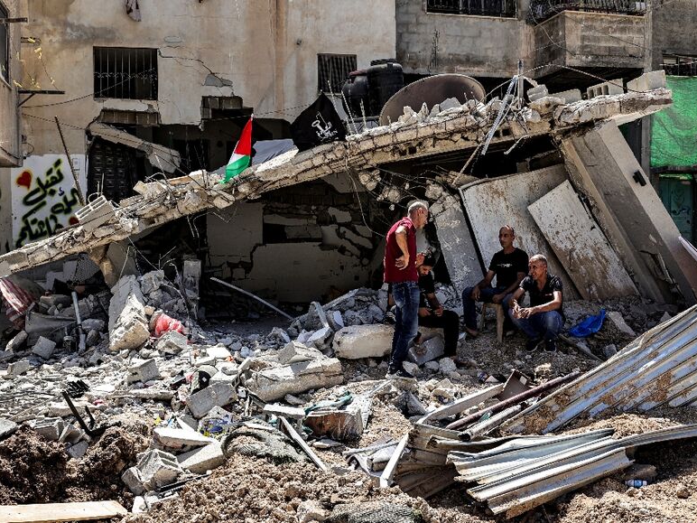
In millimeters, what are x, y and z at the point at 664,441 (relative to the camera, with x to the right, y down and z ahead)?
(2416, 1375, 6136)

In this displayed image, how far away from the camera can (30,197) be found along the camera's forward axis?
1559 centimetres

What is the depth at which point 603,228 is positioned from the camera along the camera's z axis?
36.3 ft

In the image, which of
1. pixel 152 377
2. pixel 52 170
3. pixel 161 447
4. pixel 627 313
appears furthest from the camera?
pixel 52 170

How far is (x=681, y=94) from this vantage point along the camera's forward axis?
17993mm

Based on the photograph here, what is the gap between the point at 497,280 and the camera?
31.2ft

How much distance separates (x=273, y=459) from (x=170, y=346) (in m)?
3.57

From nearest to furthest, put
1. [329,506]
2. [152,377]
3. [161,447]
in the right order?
[329,506]
[161,447]
[152,377]

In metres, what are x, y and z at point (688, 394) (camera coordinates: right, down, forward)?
(2.88, 1.12, 6.79)

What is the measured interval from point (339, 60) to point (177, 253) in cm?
566

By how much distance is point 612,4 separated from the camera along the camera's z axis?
17538 mm

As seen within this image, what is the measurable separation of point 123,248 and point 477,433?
22.3 ft

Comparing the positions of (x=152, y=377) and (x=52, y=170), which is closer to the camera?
(x=152, y=377)

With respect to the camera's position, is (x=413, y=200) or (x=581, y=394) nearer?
(x=581, y=394)

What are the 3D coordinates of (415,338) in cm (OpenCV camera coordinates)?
(76, 87, 910)

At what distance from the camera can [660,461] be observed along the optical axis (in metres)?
6.12

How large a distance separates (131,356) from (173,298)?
1.50 metres

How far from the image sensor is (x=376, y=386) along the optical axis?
815 centimetres

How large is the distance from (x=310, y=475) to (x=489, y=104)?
6.03 metres

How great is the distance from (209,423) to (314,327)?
3.10m

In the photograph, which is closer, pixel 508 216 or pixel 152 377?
pixel 152 377

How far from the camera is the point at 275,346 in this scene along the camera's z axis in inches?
390

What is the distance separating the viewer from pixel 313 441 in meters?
7.13
